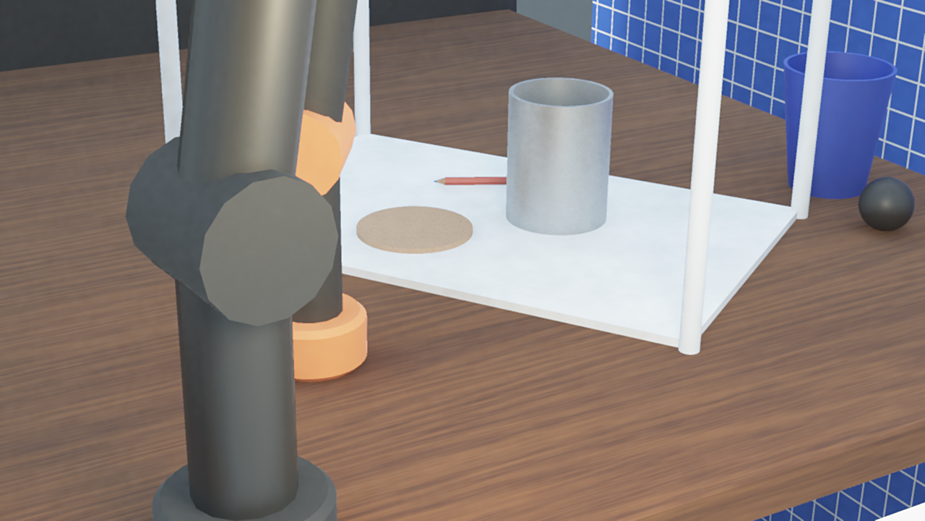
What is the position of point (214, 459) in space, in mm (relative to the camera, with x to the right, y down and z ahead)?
(-118, 95, 698)

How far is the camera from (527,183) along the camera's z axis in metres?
1.123

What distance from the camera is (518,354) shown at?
95.5 centimetres

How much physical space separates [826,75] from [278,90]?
742mm

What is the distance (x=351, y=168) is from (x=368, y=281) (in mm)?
228

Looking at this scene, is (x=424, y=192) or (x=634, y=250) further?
(x=424, y=192)

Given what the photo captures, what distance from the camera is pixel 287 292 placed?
0.663 m

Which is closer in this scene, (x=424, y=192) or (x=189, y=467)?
(x=189, y=467)

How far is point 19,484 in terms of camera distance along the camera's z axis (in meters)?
0.802

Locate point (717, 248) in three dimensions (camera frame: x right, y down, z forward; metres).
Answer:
(0.193, -0.009, 1.110)

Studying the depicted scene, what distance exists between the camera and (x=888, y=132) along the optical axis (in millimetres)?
1511

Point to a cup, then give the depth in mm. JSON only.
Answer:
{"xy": [840, 119], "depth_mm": 1194}

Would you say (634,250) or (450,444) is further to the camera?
(634,250)

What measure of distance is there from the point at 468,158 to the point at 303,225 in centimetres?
64.6

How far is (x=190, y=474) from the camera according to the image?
0.719 meters

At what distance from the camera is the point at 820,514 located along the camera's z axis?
5.636 feet

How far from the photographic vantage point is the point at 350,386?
2.994 feet

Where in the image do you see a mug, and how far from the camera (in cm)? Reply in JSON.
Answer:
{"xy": [558, 155], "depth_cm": 110.5}

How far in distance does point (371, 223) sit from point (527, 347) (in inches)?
8.75
